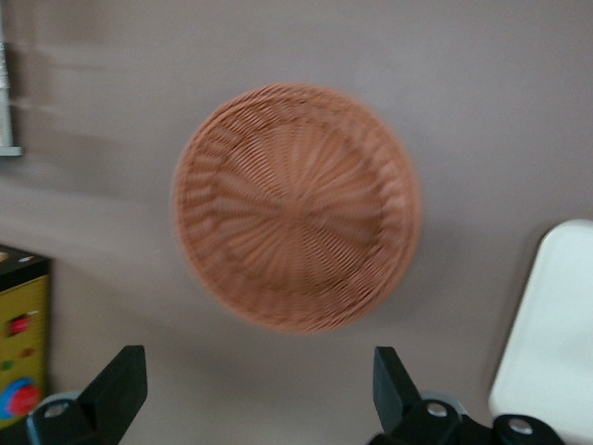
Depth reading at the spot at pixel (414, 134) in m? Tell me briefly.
Roughly 0.460 m from the viewpoint.
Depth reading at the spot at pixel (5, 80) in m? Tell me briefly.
Roughly 0.516 m from the viewpoint.
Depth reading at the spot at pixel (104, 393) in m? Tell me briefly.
Roughly 0.114 m from the viewpoint.
